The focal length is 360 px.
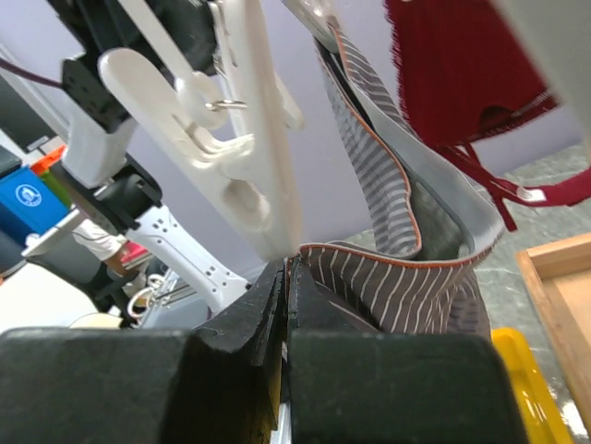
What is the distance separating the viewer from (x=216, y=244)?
3.022 ft

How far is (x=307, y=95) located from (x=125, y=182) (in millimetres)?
368

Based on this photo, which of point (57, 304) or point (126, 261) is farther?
point (57, 304)

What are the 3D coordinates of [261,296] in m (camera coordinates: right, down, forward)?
(-0.011, 0.021, 0.100)

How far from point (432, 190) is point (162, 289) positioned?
1.14 metres

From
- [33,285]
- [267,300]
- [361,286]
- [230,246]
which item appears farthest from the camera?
[33,285]

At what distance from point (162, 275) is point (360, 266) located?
48.39 inches

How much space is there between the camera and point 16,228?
85.50 inches

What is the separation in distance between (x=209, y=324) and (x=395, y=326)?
4.10 inches

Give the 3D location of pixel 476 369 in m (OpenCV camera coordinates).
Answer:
(0.015, 0.013, 0.031)

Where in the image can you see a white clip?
[249, 156]

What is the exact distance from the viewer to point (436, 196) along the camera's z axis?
0.18 metres

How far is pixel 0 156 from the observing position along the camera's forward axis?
7.209 feet

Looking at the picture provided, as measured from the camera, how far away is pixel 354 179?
775 millimetres

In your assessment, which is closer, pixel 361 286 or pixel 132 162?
pixel 361 286

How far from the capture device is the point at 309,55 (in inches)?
25.64

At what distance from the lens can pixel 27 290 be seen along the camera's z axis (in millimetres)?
1777

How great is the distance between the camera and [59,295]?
1832 mm
